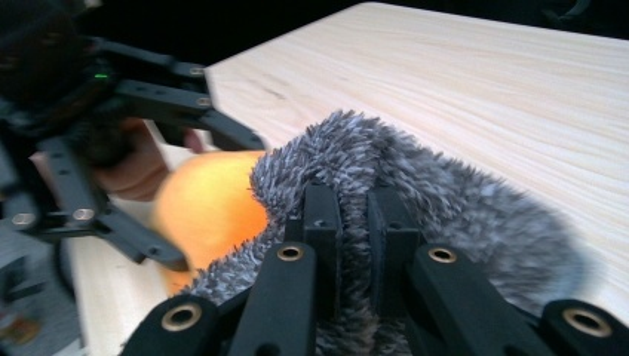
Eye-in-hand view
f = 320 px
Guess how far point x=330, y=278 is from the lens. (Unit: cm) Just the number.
7.5
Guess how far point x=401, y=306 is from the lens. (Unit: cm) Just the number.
7.5
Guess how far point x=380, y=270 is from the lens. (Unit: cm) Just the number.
7.5
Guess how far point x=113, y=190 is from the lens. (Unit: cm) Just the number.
20.1
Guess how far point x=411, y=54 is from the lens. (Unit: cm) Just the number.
44.1
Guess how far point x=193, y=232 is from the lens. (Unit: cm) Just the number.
13.5
